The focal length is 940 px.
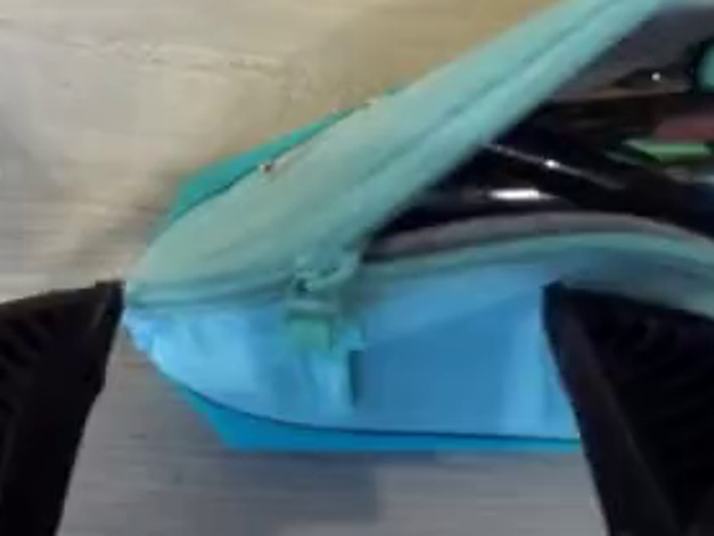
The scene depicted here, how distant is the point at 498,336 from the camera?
204 mm

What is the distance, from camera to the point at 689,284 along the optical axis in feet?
0.629

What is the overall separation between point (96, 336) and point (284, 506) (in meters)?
0.092

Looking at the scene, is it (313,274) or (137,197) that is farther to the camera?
(137,197)

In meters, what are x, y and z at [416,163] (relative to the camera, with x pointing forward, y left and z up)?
(0.173, -0.011, 0.019)

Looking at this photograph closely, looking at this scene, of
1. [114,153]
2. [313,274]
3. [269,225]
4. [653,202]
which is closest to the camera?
[313,274]

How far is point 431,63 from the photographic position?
0.267 metres

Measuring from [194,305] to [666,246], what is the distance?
0.098 m

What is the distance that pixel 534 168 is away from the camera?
0.226 meters

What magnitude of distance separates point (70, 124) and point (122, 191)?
0.079 ft

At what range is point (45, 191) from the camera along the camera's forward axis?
0.856ft

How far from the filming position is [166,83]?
0.862ft

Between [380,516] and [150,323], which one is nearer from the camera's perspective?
[150,323]

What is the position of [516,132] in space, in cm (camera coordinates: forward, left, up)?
(22.7, -3.8, 3.3)

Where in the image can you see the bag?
[650,215]

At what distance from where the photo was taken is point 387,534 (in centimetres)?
26.6

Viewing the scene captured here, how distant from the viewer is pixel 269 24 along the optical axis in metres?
0.264
